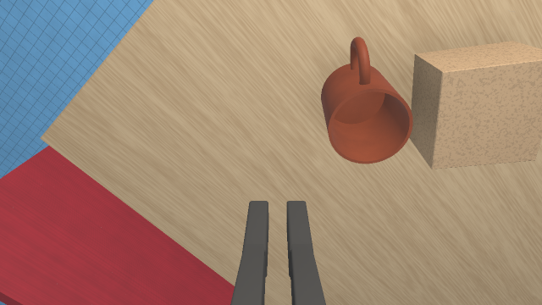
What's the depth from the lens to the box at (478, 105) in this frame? around 29.5 cm
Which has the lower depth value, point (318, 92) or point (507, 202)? point (318, 92)
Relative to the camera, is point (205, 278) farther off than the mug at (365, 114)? yep
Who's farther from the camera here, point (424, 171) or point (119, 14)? point (119, 14)
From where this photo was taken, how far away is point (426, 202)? around 44.6 cm
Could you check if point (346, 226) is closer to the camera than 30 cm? nope
